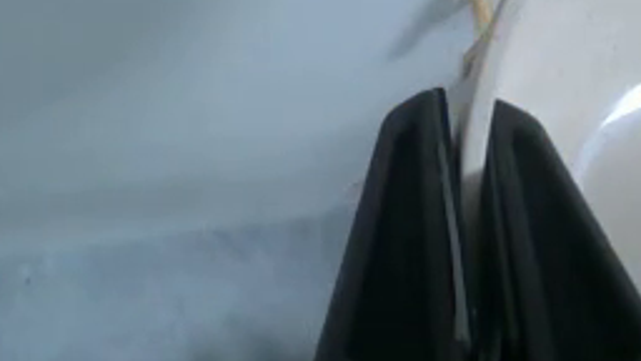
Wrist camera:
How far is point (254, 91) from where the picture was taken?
Approximately 16.7 in
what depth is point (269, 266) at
Approximately 34.6 in
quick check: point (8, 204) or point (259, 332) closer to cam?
Point (8, 204)
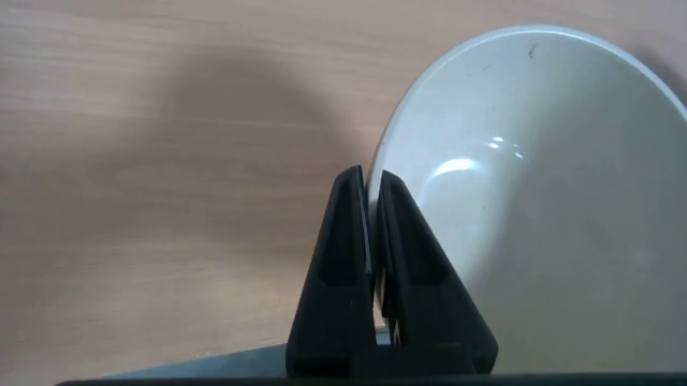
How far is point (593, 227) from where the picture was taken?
Approximately 5.7 in
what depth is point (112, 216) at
Approximately 6.8 in
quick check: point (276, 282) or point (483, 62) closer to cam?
Point (483, 62)
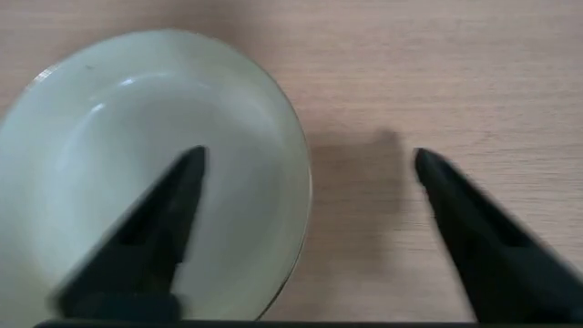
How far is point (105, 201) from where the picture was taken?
Approximately 5.9 in
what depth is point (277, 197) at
Approximately 5.5 in
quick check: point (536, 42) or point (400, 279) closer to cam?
Point (400, 279)
